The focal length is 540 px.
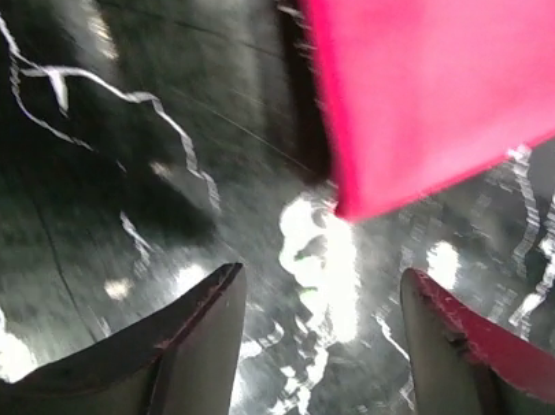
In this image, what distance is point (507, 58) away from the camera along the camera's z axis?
0.463 feet

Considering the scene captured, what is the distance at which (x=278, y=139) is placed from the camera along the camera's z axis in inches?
5.82

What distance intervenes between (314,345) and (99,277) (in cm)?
9.1

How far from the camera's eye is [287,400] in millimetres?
215

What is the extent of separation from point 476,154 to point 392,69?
0.044 meters

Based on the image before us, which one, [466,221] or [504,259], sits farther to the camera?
[504,259]

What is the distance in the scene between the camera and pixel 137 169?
0.134 m

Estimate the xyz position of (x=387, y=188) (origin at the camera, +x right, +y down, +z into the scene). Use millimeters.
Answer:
(30, -5, 144)

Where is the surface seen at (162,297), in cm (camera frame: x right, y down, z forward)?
(-3.3, 2.6, 15.8)

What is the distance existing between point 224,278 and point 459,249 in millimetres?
122

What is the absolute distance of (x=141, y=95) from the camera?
12.5 cm

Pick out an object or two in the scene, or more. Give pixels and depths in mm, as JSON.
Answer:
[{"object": "magenta t-shirt", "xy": [506, 15], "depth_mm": 134}, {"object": "black marbled table", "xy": [95, 152], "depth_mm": 127}]

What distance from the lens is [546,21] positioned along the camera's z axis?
0.141 meters

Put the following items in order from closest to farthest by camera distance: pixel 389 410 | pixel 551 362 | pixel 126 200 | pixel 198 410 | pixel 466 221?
pixel 551 362 → pixel 198 410 → pixel 126 200 → pixel 466 221 → pixel 389 410

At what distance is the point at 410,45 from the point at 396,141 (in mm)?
25

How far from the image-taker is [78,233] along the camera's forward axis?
0.445 feet

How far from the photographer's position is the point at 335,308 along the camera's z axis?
198 millimetres

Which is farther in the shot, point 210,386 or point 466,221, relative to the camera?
point 466,221
